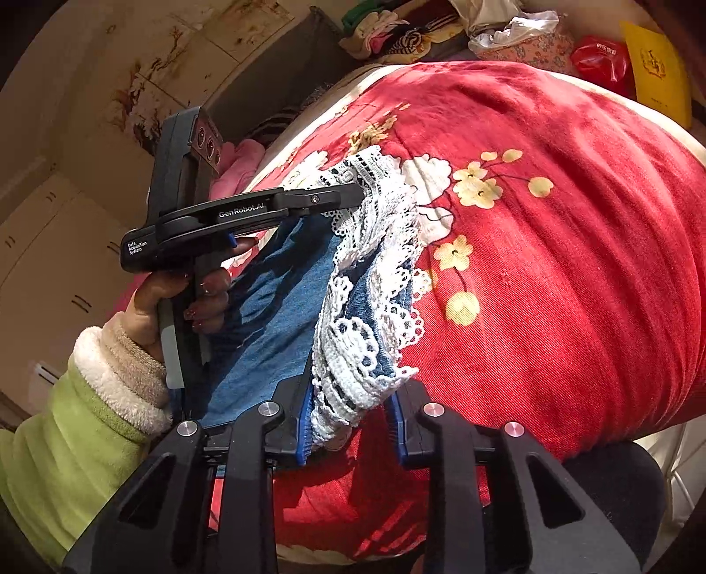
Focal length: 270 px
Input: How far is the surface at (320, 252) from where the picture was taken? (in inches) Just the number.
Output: 8
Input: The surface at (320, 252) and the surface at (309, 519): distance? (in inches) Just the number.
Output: 8
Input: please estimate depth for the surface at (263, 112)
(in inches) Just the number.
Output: 65
